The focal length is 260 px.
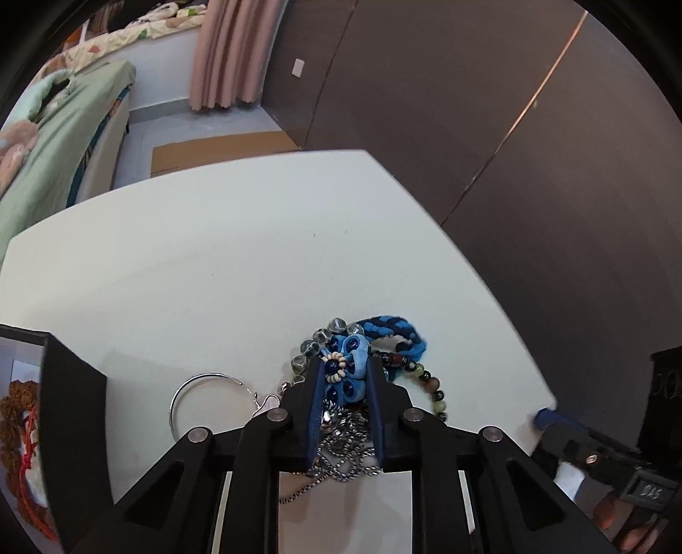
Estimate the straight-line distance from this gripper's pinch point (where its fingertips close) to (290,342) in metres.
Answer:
0.035

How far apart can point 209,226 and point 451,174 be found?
1.900 feet

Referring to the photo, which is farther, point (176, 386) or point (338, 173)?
point (338, 173)

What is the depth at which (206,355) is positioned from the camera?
12.7cm

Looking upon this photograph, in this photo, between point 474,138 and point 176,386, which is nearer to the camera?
point 176,386

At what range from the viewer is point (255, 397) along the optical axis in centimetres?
12.5

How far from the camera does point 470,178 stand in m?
0.516

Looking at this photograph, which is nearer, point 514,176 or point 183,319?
point 183,319

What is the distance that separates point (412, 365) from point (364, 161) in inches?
9.38

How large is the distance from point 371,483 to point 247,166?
27.1 cm

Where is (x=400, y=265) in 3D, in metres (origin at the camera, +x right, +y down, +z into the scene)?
(0.046, -0.024, 0.206)

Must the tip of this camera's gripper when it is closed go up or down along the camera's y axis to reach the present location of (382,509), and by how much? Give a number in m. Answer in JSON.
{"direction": "down", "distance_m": 0.081}

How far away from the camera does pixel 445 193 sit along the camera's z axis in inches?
23.18

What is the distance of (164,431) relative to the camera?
0.097 metres

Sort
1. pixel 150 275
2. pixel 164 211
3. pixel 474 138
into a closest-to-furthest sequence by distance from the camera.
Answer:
pixel 150 275 < pixel 164 211 < pixel 474 138

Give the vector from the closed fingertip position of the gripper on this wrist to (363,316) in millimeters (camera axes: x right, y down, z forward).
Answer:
(13, -21, 41)

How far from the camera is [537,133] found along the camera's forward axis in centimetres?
33.9

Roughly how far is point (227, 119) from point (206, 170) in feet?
4.419

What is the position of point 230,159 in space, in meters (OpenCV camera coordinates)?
(-0.466, -0.565, 0.914)

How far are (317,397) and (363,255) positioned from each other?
0.423ft

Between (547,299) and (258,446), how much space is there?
597 mm

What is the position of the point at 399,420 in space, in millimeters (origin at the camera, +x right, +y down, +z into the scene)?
(18, 41, 78)

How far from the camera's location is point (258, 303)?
0.154 metres

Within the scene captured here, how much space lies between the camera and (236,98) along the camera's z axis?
1276 mm

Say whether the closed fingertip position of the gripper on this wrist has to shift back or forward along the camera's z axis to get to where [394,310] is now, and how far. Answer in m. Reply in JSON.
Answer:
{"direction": "forward", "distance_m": 0.050}

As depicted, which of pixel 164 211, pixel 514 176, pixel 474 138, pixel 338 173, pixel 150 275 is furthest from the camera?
pixel 474 138

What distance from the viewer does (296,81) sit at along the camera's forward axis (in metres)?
0.920
